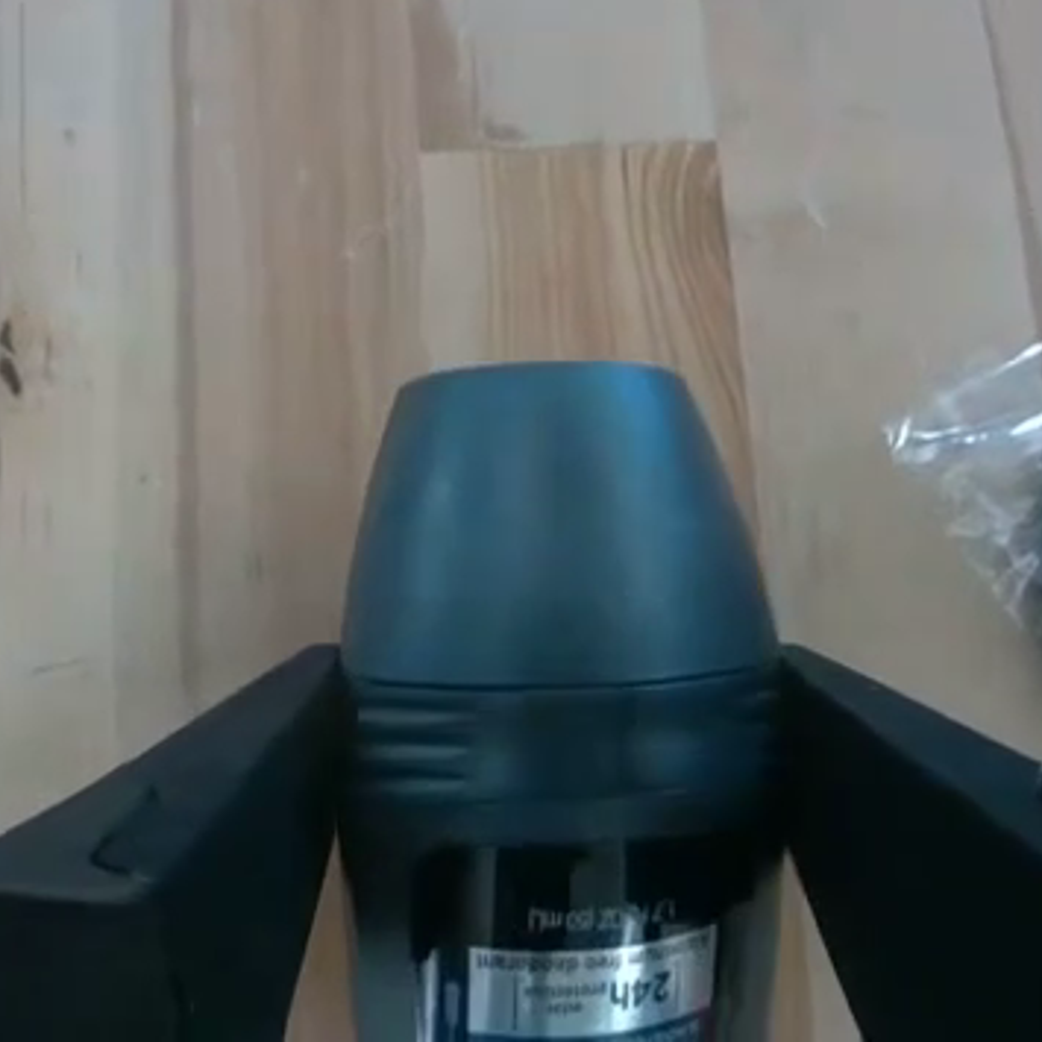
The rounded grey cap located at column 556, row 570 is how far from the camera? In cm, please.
roughly 8.6 centimeters
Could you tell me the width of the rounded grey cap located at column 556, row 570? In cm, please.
roughly 3.9 centimeters
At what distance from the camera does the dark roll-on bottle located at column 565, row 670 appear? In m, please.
roughly 0.084 meters
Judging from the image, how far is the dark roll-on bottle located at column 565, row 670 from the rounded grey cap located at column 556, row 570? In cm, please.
roughly 0.9 centimeters
